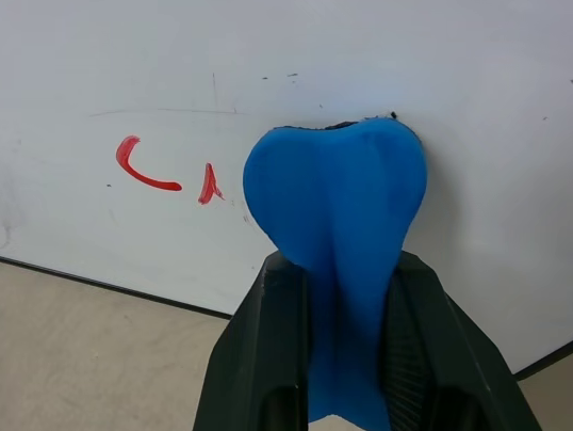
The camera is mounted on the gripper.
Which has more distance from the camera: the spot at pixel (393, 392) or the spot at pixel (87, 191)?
the spot at pixel (87, 191)
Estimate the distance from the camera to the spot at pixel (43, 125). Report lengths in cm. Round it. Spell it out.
eleven centimetres
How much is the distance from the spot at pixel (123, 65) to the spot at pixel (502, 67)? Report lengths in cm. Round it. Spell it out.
eight centimetres
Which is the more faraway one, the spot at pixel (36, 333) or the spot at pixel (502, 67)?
the spot at pixel (36, 333)
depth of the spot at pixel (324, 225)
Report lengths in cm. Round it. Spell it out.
eight centimetres
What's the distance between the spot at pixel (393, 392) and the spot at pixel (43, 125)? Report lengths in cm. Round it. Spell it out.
eleven centimetres
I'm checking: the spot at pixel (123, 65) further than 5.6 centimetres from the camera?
yes
